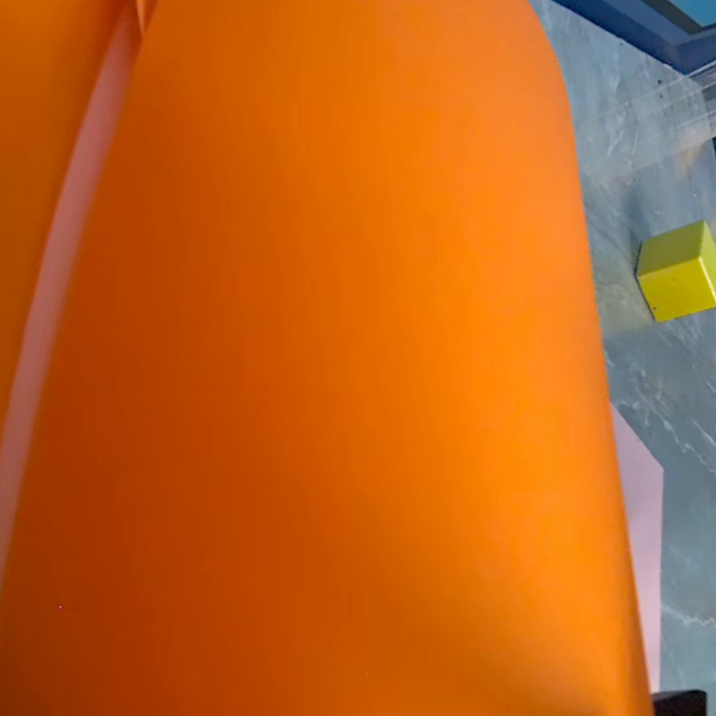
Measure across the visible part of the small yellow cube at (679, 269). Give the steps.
True size: about 4.0 cm
Opposite edges: (667, 232), (693, 313)
Apparent size = sqrt((693 - 667)^2 + (313 - 232)^2) = 85 px
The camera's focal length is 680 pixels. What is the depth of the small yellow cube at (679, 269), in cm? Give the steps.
Depth = focal length * true size / apparent size = 680 * 4.0 / 85 = 32.0 cm
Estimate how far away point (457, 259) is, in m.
0.104
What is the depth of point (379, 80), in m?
0.109
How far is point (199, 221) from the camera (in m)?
0.104
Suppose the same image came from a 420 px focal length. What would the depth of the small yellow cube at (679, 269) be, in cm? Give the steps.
Depth = focal length * true size / apparent size = 420 * 4.0 / 85 = 19.8 cm
